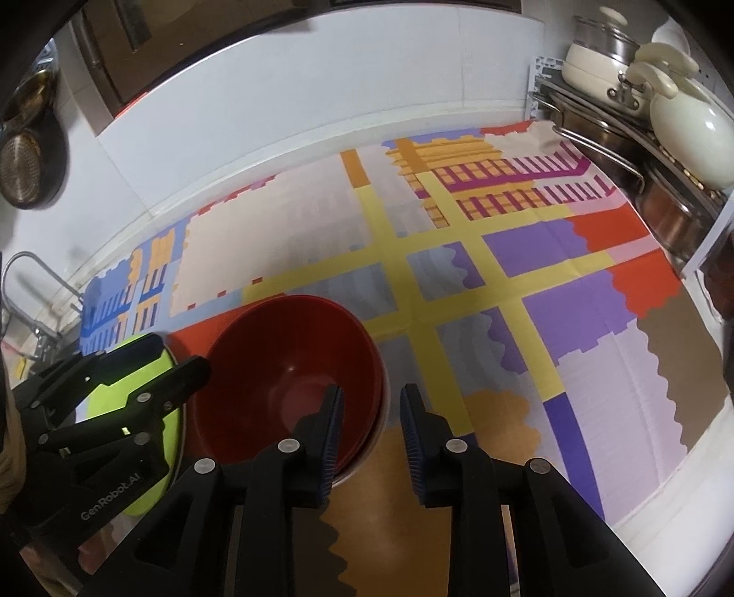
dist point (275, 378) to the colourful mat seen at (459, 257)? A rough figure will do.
20 cm
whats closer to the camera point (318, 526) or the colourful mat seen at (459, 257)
Point (318, 526)
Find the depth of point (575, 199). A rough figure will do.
29 cm
